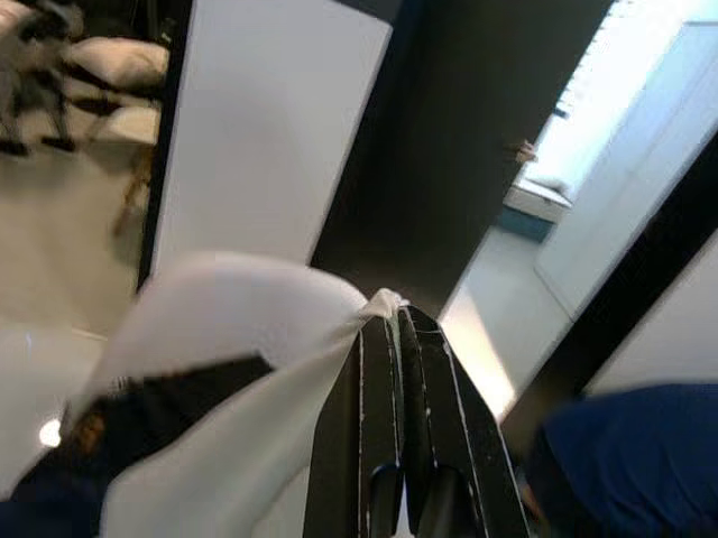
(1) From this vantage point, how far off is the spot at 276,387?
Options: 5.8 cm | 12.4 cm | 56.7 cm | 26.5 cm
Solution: 12.4 cm
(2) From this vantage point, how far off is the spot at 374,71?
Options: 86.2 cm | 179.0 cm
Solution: 86.2 cm
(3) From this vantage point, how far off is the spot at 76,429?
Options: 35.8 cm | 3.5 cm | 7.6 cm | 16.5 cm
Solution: 35.8 cm
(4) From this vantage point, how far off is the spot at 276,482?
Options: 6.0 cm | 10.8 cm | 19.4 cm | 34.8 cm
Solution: 10.8 cm
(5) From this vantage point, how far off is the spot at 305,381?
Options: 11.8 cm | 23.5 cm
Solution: 11.8 cm
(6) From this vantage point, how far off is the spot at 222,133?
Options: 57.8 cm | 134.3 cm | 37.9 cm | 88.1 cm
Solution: 88.1 cm
